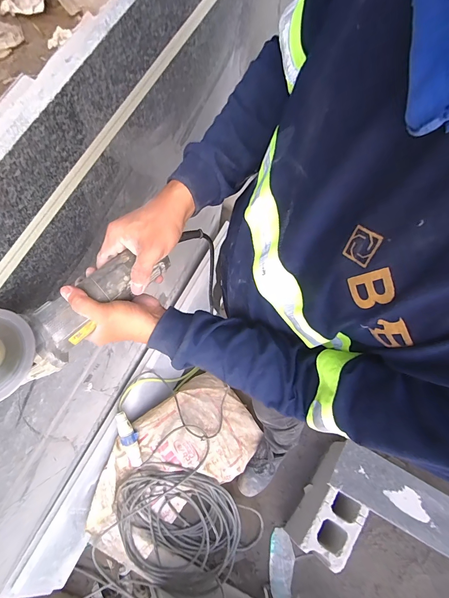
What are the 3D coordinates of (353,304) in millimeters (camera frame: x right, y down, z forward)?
(93, 8, 237)

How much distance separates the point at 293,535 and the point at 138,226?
1.201 m

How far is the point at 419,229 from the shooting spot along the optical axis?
7.59 inches

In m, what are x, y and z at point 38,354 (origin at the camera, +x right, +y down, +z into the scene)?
(-0.210, 0.065, 0.316)

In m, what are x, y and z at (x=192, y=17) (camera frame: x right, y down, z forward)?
(-0.056, -0.422, 0.532)

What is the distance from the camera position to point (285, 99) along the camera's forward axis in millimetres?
379

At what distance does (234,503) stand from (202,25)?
1.350 m

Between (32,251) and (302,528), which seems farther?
(302,528)

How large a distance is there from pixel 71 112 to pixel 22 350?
27.1cm

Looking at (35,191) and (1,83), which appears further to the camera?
(1,83)

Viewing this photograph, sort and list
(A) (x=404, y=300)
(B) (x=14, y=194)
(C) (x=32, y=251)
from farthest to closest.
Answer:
(C) (x=32, y=251) > (B) (x=14, y=194) > (A) (x=404, y=300)

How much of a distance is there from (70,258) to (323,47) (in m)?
0.386

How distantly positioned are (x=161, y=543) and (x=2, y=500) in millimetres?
729

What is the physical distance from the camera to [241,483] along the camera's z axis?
109.5cm

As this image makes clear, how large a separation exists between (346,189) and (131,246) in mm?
242

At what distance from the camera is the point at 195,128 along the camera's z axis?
727 mm

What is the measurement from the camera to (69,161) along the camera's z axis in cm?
38.2

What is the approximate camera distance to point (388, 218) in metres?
0.206

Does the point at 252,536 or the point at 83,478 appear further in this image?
the point at 252,536

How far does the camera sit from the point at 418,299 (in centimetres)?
19.6

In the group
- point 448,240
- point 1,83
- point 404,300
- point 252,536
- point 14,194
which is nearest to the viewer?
point 448,240

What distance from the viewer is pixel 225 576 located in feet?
3.251

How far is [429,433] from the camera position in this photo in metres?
0.199
